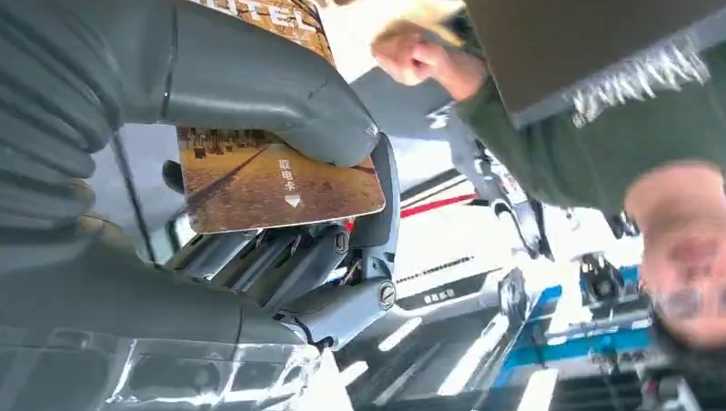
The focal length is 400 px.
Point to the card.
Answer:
(279,184)

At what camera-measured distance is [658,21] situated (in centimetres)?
19.3

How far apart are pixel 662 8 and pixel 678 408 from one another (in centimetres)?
223.7

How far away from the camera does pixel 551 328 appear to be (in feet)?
14.460

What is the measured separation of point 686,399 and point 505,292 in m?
3.087

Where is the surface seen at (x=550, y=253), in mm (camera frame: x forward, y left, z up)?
(1923, -924, -235)

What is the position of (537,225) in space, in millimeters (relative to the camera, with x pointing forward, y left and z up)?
(2002, -890, -100)

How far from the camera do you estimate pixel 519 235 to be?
2034 mm

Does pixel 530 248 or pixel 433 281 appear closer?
pixel 530 248

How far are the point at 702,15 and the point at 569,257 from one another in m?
1.912

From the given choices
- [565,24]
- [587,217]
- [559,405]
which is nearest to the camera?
[565,24]

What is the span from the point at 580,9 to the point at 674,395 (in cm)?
224.1

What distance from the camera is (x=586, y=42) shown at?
214mm

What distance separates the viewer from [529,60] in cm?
23.3

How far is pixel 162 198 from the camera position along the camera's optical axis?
10.389 ft

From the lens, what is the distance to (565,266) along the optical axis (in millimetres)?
1940

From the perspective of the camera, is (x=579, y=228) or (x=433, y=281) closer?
(x=579, y=228)

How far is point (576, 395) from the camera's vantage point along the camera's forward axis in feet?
10.422
